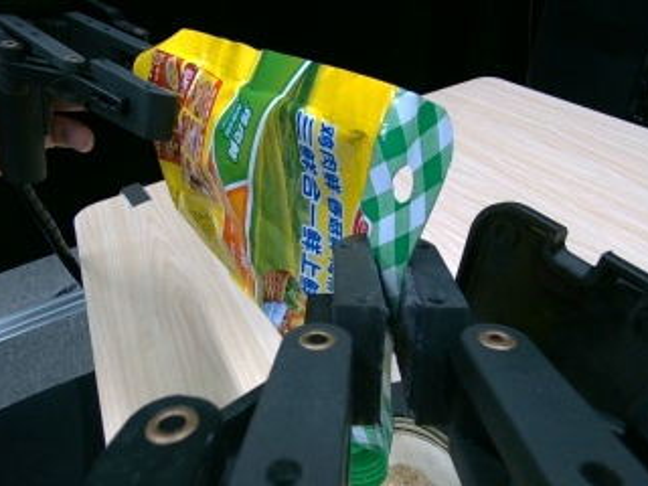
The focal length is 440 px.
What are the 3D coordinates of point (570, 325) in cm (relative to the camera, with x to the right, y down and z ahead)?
(7.3, 2.4, 12.7)

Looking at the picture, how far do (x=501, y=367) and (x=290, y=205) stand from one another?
0.081m

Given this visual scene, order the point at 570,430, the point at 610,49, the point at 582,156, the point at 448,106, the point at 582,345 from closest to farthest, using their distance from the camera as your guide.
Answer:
the point at 570,430 → the point at 582,345 → the point at 582,156 → the point at 448,106 → the point at 610,49

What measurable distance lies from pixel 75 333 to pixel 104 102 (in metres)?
1.192

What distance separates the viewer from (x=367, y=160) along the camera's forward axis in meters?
0.089

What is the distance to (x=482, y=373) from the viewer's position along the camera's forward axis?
0.199 ft

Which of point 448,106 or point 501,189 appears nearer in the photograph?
point 501,189

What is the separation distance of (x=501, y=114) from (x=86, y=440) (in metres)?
0.562

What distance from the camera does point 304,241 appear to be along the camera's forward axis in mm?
128

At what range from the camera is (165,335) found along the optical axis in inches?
12.98

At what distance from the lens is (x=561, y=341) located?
0.431 ft

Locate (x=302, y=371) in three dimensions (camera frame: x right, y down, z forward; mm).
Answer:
(-3, 18, 62)

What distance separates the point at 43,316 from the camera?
125.6cm

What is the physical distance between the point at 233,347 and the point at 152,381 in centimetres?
5.7

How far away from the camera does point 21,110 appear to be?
9.39 inches

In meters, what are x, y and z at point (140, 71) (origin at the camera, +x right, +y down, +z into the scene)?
(-0.091, -0.085, 0.222)

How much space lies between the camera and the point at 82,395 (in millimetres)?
395

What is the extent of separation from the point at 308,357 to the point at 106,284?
368 mm

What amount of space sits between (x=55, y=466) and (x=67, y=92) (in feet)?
0.983

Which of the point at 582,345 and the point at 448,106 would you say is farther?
the point at 448,106

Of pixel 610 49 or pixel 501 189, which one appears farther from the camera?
pixel 610 49

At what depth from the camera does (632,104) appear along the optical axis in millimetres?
1388

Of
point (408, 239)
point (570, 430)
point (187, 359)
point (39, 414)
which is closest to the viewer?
point (570, 430)
